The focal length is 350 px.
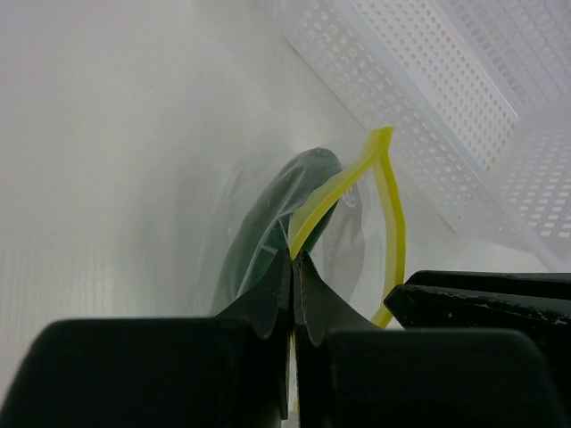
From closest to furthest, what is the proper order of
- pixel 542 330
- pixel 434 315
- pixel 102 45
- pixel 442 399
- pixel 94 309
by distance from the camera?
pixel 442 399 < pixel 542 330 < pixel 434 315 < pixel 94 309 < pixel 102 45

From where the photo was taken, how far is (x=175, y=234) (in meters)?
0.255

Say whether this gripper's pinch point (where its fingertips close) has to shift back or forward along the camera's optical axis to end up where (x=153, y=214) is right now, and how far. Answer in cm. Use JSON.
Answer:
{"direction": "forward", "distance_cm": 10.1}

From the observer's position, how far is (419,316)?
140 millimetres

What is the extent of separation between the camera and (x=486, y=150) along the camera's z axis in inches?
15.74

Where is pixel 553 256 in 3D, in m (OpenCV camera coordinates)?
(0.199, 0.032, 0.260)

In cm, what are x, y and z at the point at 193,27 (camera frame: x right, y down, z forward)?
(-7.9, -15.2, 28.1)

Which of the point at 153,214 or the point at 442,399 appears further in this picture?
the point at 153,214

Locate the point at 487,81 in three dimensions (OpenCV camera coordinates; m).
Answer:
(0.237, -0.160, 0.414)

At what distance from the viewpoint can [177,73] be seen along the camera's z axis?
0.888 feet

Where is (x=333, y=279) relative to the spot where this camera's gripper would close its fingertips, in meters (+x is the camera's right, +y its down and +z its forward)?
(0.036, 0.037, 0.152)

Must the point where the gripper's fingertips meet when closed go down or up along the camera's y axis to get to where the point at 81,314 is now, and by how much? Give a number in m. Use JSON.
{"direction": "down", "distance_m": 0.046}

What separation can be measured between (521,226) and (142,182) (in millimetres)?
277

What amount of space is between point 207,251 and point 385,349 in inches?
9.52

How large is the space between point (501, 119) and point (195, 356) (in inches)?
19.09

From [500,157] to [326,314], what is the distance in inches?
16.26

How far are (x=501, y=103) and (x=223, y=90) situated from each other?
34.2 centimetres

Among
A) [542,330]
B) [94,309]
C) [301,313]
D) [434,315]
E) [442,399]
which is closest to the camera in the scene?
[442,399]

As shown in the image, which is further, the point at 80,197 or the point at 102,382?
the point at 80,197

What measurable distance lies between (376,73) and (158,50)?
166mm

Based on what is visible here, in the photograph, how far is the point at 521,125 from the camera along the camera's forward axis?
423 mm

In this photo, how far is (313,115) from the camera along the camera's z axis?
1.035 ft

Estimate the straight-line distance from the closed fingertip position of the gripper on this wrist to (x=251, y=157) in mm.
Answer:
156

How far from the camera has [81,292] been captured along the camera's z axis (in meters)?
0.226

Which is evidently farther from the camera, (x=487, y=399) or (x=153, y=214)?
(x=153, y=214)

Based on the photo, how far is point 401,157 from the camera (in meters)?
0.316

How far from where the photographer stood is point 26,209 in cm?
22.0
